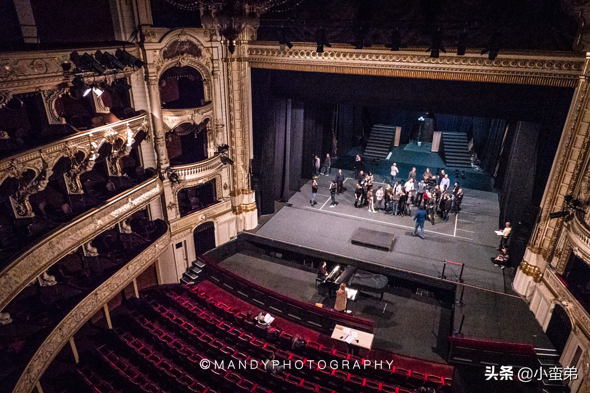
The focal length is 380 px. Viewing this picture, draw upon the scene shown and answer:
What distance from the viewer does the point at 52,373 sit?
11289 millimetres

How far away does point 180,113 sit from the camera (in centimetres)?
1330

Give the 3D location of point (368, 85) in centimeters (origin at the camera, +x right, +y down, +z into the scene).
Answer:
(273, -413, 1394)

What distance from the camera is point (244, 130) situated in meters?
15.8

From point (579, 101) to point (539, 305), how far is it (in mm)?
6353

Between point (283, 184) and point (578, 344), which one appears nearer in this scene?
point (578, 344)

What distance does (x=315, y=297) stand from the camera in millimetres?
13875

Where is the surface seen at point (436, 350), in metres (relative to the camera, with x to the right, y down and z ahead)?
(4.38, 4.77, 11.69)

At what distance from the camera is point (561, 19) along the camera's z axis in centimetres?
1047

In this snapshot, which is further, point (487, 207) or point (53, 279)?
point (487, 207)

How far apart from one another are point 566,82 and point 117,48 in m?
13.2

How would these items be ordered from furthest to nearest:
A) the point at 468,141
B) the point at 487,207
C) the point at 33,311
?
the point at 468,141, the point at 487,207, the point at 33,311

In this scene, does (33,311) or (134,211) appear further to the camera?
(134,211)

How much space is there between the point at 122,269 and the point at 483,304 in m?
11.8

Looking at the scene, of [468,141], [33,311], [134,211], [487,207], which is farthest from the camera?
[468,141]

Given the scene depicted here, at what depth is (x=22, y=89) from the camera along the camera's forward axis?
897cm

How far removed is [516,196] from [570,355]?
564 centimetres

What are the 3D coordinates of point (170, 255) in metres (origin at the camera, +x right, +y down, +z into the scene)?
(-4.87, 2.31, 14.72)

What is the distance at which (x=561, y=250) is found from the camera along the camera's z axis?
1139 cm

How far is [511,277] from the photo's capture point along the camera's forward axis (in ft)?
44.9

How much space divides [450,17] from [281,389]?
12.0 m

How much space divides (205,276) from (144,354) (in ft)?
16.0

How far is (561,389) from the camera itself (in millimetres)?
10398
